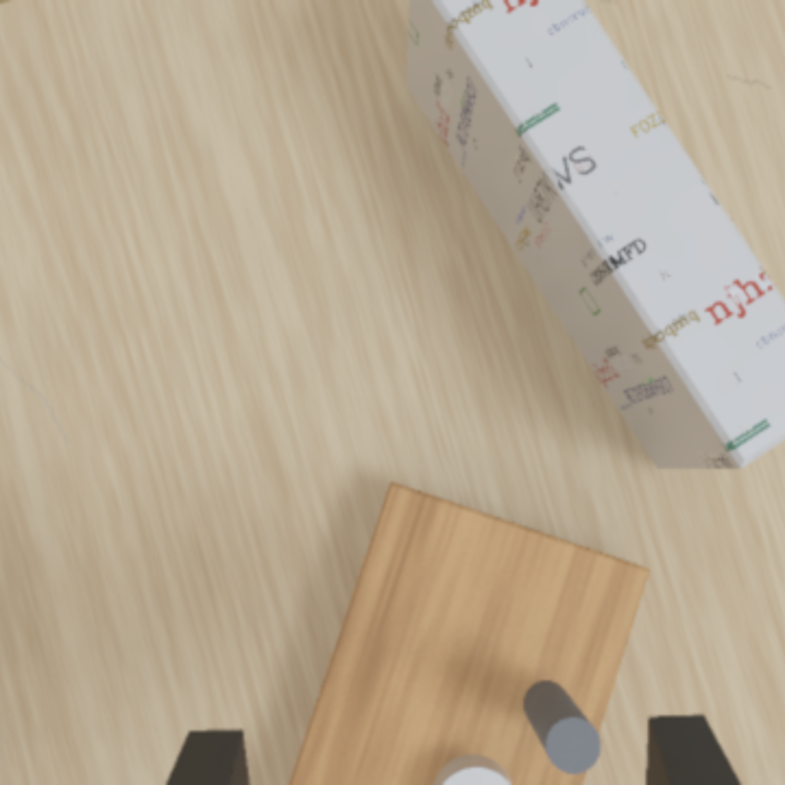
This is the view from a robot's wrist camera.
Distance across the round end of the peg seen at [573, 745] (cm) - 0.8 centimeters
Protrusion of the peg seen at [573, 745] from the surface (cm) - 2.5 centimeters
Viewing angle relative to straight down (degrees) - 4°
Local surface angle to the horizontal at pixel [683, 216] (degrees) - 0°
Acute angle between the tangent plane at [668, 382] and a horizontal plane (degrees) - 90°
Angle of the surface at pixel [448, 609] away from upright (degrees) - 90°
